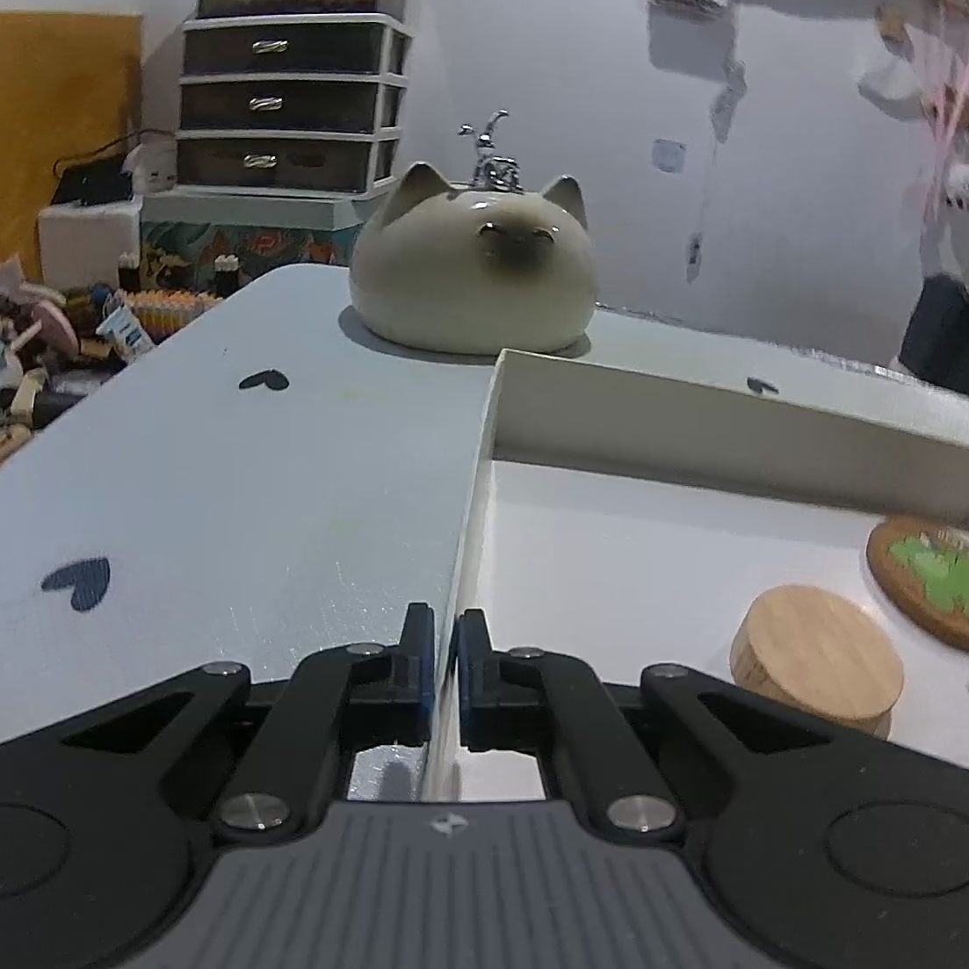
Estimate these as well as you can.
Q1. How much length does the ceramic cat-shaped pot located at (470, 265) have?
1) 0.165 metres
2) 0.081 metres
3) 0.337 metres
A1. 1

Q2. checking depth order, the ceramic cat-shaped pot located at (470, 265) or the cork coaster located at (941, 582) nearer the camera?
1) the ceramic cat-shaped pot
2) the cork coaster
A2. 2

Q3. Which is further off, the shallow white box located at (739, 432) or the round wooden block located at (813, 658)?
1) the shallow white box
2) the round wooden block
A3. 1

Q4. What is the depth value of the pale table located at (239, 494)?
1) 0.119 metres
2) 0.277 metres
3) 0.182 metres
A4. 2

